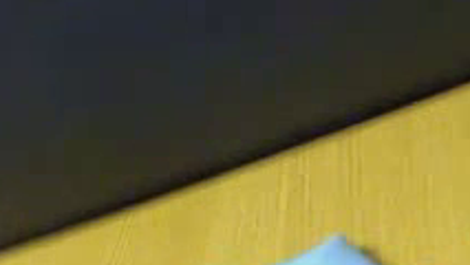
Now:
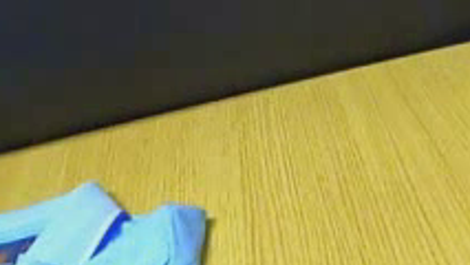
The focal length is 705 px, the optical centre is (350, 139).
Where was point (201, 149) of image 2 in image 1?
out of view
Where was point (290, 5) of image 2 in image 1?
out of view
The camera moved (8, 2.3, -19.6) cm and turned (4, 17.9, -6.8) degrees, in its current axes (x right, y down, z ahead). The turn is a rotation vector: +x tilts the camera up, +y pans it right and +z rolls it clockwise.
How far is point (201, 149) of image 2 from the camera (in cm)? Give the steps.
Same point in image 1: out of view, so can't triangulate
Depth ≈ 49.4 cm
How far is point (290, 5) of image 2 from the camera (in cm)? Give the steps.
Same point in image 1: out of view, so can't triangulate
Depth ≈ 52.3 cm
